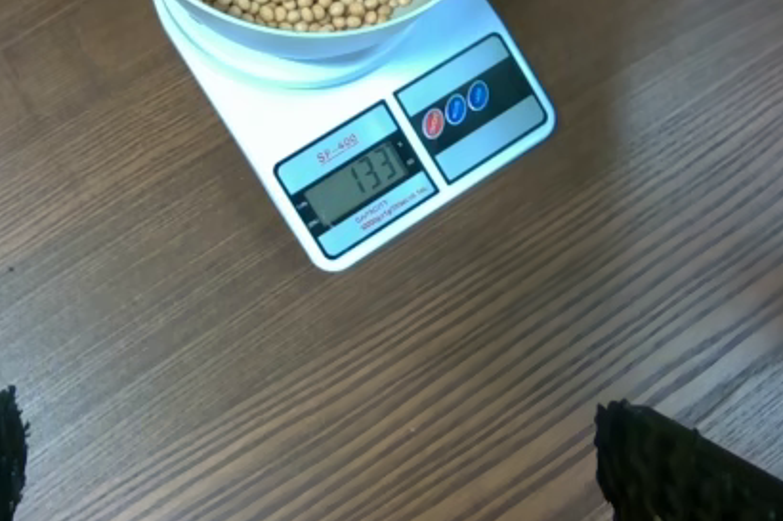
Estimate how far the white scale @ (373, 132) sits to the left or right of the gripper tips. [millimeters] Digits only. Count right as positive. 24
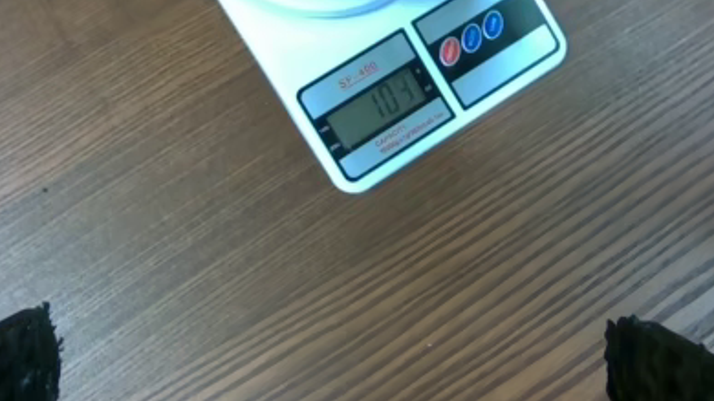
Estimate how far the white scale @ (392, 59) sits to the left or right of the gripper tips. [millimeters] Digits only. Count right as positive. 24
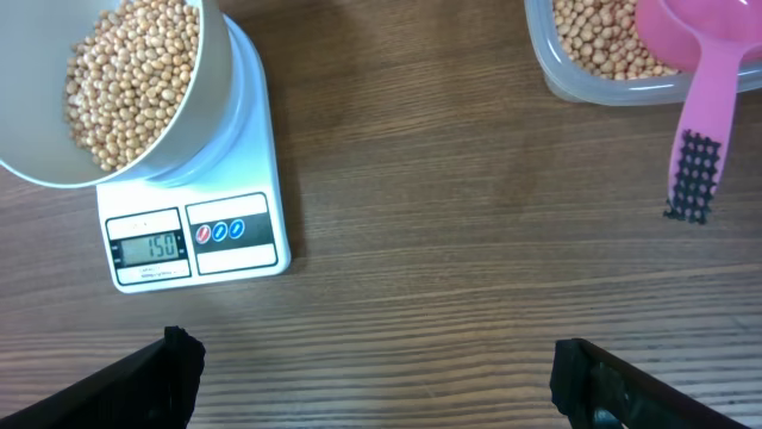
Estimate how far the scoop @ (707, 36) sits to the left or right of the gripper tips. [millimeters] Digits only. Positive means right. 161
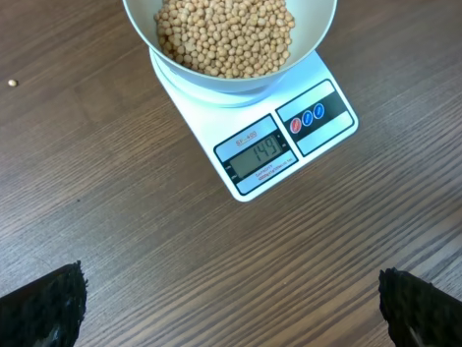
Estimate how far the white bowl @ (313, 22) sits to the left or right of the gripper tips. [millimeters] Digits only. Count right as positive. 62
